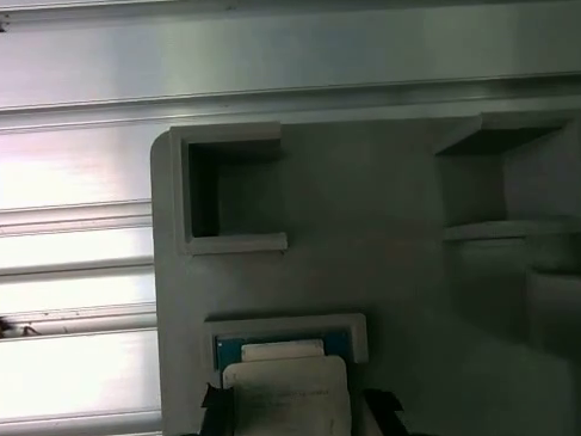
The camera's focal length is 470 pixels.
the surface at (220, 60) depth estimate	18.6 centimeters
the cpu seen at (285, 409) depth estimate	16.0 centimeters
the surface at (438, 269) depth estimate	18.1 centimeters
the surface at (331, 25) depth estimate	19.0 centimeters
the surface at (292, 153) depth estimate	18.0 centimeters
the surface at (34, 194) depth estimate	17.7 centimeters
